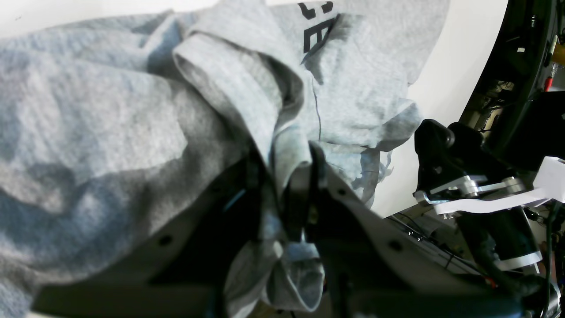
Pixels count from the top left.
Estimate the distance from the camera to the T-shirt at (110, 114). Use millimetres. Tell me briefly.
=> Depth: 101 mm.
i need the depth for the point at (295, 201)
Use millimetres. Tell me briefly.
=> It's 97 mm away.
depth of the point at (287, 175)
Use millimetres. Tell me briefly.
=> It's 97 mm away.
